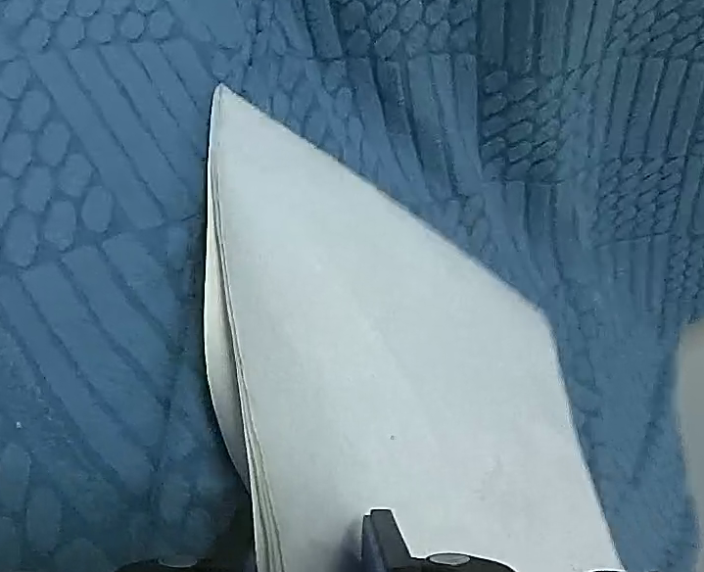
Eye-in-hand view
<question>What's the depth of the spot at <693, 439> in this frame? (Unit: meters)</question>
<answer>0.519 meters</answer>
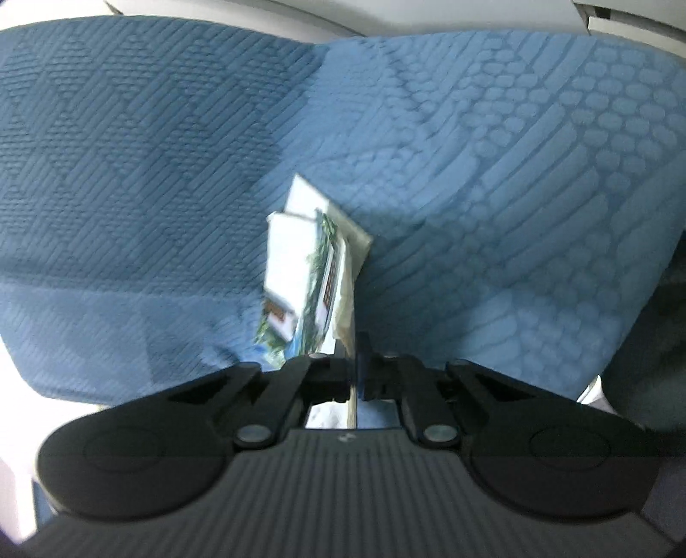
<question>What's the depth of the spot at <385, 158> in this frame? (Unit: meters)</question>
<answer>0.207 meters</answer>
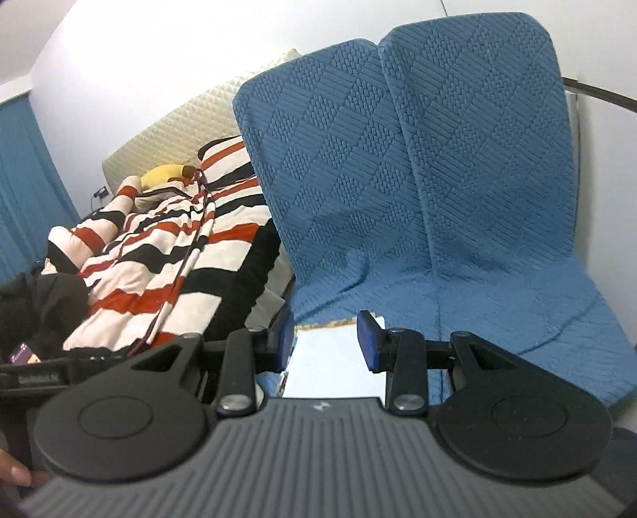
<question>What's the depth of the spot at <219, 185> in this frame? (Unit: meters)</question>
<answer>1.369 meters</answer>
